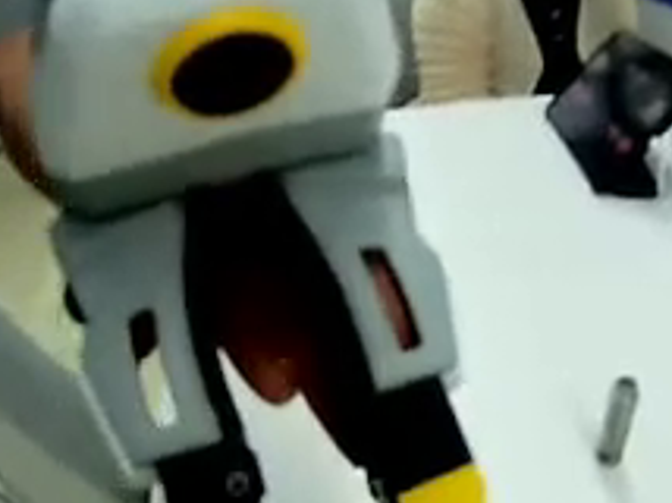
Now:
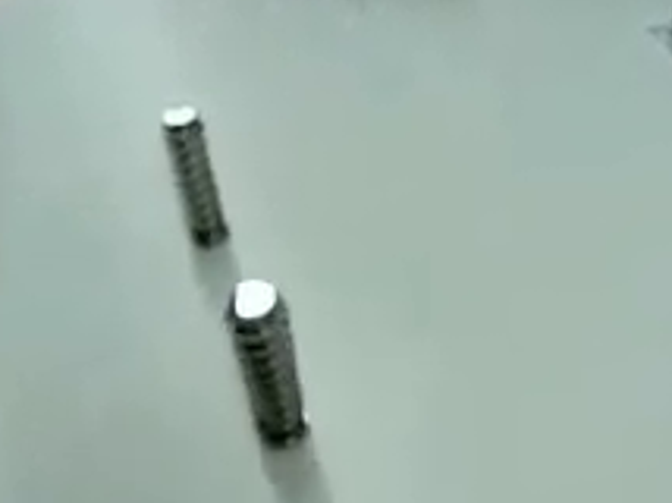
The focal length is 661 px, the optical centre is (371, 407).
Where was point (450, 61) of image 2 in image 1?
out of view
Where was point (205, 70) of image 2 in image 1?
[559, 287]
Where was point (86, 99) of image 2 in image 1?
[458, 289]
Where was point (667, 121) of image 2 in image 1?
out of view
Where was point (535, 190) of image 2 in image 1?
out of view
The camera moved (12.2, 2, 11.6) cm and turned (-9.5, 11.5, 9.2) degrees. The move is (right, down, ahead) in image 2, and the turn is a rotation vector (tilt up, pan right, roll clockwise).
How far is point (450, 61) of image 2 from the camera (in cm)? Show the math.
In image 1: out of view, so can't triangulate
Depth by eye ≈ 34.1 cm
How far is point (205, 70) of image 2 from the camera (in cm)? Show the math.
In image 1: (559, 287)
Lens distortion: too large to triangulate
Depth by eye ≈ 34.9 cm
